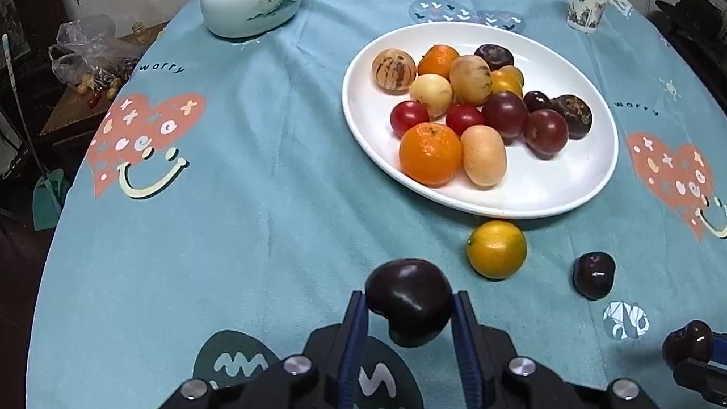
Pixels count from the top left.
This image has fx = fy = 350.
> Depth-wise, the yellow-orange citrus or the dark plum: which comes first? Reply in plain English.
Comparing the yellow-orange citrus and the dark plum, the smaller distance from the camera belongs to the dark plum.
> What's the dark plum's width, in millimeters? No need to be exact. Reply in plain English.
The dark plum is approximately 25 millimetres in width.
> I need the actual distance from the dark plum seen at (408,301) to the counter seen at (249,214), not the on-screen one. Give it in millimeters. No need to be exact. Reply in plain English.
Going straight from the dark plum to the counter covers 176 millimetres.
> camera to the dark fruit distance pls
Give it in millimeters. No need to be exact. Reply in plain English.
The camera depth at the dark fruit is 221 millimetres.
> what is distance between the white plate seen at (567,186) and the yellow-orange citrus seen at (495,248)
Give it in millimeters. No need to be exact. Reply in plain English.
The white plate and the yellow-orange citrus sit about 105 millimetres from each other.
